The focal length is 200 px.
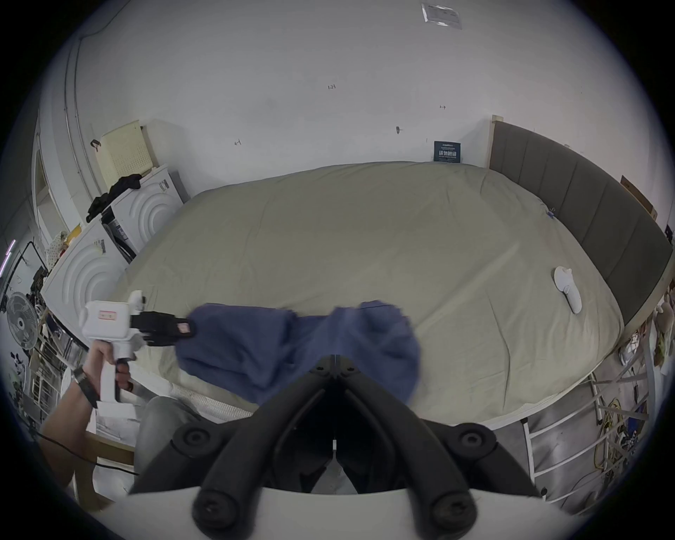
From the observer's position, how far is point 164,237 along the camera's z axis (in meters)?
0.762

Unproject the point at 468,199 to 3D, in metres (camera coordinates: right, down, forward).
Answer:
(0.464, -0.252, 0.583)

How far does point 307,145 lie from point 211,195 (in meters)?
0.661

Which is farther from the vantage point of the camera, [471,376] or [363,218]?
[363,218]

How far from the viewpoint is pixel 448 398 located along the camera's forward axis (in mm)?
227

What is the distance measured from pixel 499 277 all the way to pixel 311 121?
3.723 feet

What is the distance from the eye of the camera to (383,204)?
613 mm

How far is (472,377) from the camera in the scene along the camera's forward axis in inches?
9.41

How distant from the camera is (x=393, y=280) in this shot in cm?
39.6

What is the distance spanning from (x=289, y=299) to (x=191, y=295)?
29.7 cm

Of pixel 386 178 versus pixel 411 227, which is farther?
pixel 386 178

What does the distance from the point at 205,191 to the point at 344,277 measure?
4.366 feet

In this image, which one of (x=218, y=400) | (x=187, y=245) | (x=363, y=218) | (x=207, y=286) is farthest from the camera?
(x=187, y=245)

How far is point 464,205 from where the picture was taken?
55.9cm

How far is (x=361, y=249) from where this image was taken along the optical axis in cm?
47.3

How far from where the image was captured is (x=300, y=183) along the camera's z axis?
34.14 inches

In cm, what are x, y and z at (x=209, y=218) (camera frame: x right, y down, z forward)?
(-58.7, -24.0, 77.5)

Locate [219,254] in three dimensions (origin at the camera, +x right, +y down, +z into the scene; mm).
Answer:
(-368, -51, 552)

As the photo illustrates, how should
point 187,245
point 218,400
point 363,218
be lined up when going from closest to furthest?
point 218,400 → point 363,218 → point 187,245

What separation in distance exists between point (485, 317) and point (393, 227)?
0.325 m

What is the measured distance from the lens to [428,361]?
0.899 feet

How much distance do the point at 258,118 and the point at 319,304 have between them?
1171 millimetres

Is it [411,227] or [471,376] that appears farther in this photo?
[411,227]
